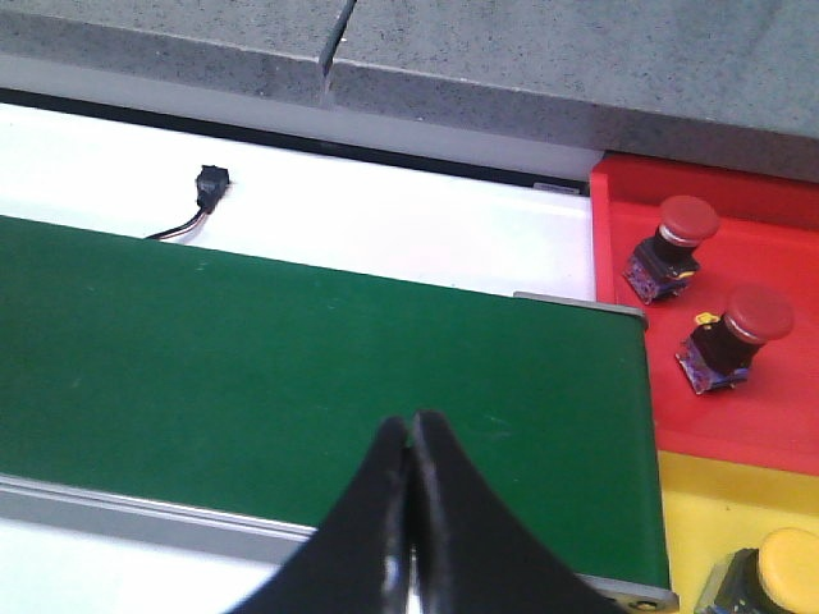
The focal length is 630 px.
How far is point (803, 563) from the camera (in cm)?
28.2
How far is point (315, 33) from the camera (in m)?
0.478
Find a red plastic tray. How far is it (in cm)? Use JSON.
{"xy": [760, 422], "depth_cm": 40.6}
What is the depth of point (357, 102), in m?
0.482
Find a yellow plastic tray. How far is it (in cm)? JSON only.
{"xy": [721, 505], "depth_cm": 37.1}
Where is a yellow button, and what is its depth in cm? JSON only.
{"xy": [788, 550], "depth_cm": 28.5}
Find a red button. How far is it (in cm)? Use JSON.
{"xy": [692, 220], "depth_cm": 40.7}
